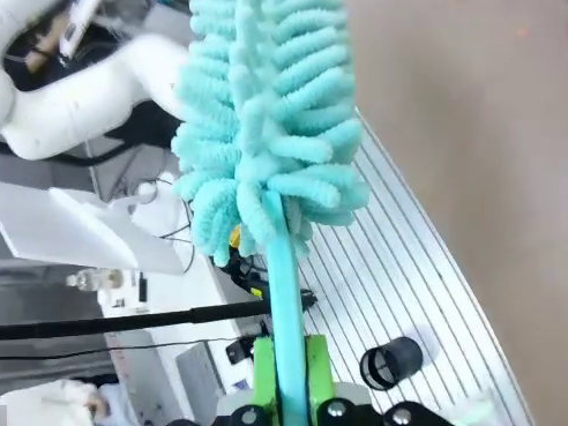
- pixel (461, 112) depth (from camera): 22.4 in
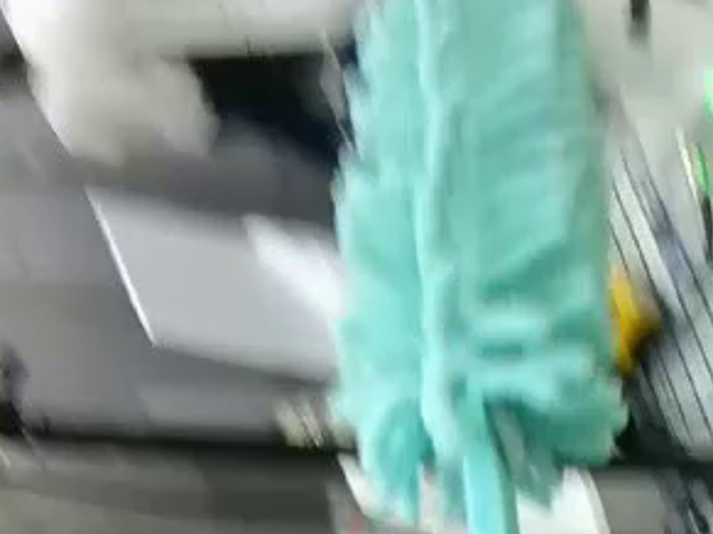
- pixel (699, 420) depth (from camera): 29.9 in
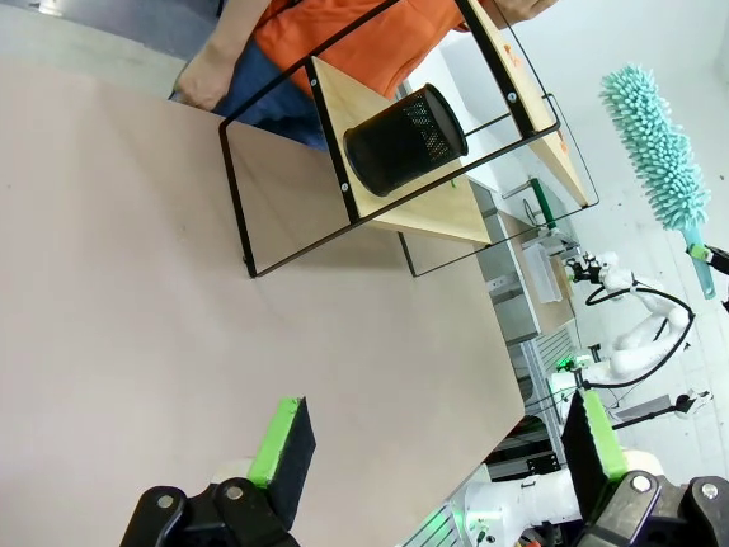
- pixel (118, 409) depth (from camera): 13.6 in
